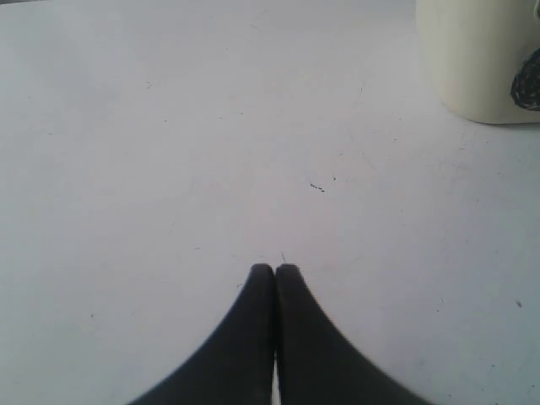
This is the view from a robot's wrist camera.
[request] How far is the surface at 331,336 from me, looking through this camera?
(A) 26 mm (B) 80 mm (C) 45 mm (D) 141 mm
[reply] B
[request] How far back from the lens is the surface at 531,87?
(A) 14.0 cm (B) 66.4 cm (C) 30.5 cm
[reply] C
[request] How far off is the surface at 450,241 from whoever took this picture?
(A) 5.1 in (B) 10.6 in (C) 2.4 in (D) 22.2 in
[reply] B
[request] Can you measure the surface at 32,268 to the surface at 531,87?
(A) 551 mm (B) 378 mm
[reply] B
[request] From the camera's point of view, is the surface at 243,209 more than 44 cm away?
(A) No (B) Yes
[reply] A
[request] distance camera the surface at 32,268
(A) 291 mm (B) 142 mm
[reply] A
